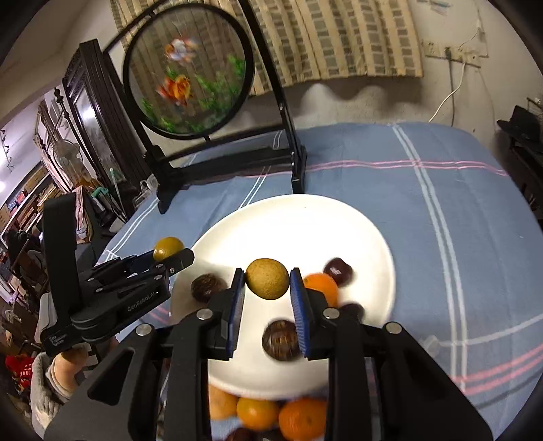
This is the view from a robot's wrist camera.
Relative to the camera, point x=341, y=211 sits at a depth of 25.1 cm.
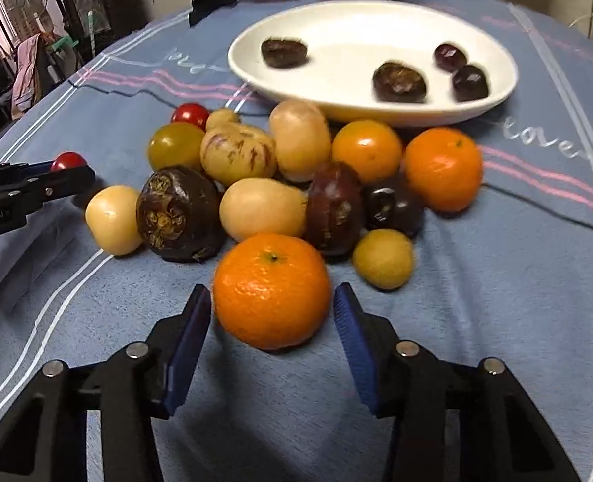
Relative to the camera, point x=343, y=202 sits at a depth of 12.1 cm.
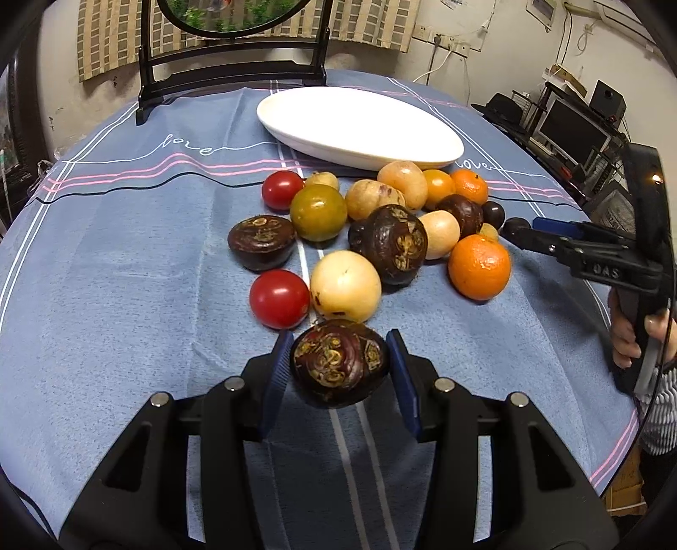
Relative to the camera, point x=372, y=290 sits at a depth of 12.6 cm.
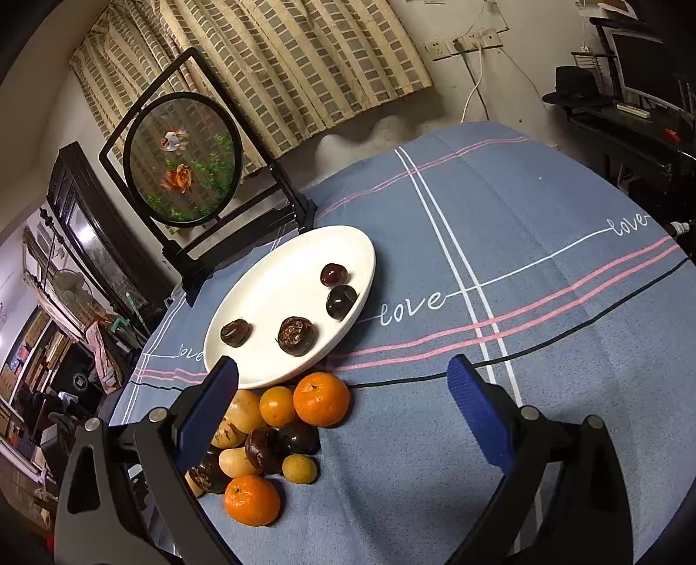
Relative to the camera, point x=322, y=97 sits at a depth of 79.9 cm.
